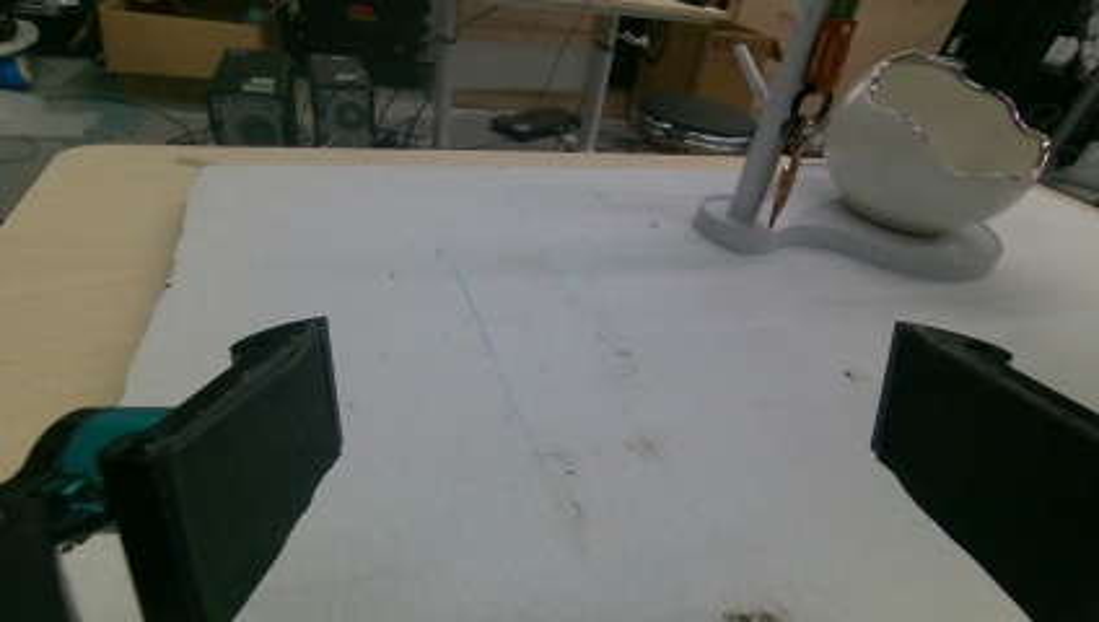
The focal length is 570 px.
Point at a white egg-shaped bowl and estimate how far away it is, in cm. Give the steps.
Location: (937, 156)
Edges: (852, 86), (997, 212)
Apparent span = √((997 - 852)² + (212 - 86)²) = 192 px
Physical span ≈ 12.6 cm
Depth = focal length · physical span / apparent span = 570 · 12.6 / 192 = 37.4 cm
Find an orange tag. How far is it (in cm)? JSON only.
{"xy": [838, 29], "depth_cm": 29.7}
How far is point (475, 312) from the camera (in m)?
0.272
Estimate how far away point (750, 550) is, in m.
0.189
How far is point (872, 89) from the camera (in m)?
0.382
